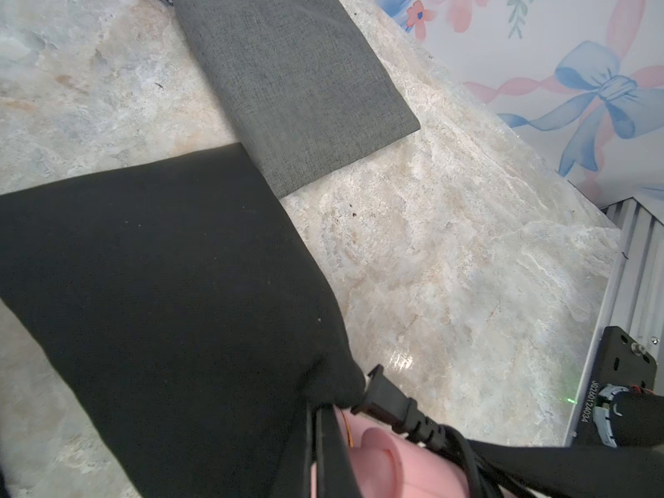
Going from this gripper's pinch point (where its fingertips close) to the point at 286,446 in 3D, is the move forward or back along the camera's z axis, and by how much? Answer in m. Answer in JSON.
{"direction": "back", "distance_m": 0.024}

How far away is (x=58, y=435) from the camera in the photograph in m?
0.182

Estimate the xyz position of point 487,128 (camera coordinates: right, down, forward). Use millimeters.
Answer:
(212, -154, 402)

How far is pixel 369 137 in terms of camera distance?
313 mm

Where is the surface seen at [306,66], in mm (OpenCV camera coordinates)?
(-29, -188, 308)

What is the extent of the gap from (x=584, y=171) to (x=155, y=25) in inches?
24.41

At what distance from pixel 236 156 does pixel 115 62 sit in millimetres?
151

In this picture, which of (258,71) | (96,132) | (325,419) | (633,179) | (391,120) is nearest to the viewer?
(325,419)

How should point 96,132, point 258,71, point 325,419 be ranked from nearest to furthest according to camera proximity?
point 325,419, point 96,132, point 258,71

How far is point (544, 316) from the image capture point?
0.346 m

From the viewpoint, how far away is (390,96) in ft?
1.097

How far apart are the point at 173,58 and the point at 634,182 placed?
0.635m

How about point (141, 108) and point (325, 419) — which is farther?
point (141, 108)

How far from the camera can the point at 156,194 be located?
22.4 cm

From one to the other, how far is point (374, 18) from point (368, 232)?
294 mm

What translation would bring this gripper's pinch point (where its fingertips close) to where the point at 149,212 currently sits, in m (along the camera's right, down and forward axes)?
(-0.140, -0.079, 0.119)

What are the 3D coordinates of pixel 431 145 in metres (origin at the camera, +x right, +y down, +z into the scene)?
(0.124, -0.121, 0.363)

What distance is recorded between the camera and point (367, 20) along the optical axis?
387 millimetres

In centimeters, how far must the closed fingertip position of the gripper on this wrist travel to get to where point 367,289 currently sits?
19.5

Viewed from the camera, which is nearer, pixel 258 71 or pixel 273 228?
pixel 273 228

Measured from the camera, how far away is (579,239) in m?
0.400

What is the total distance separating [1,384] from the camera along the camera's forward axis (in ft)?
0.587

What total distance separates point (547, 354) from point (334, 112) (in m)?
0.350

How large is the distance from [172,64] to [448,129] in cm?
33.4

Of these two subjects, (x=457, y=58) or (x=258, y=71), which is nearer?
(x=258, y=71)

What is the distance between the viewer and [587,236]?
1.328ft

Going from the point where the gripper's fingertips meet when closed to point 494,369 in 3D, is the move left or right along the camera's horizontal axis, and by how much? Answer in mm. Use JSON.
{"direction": "right", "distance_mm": 177}
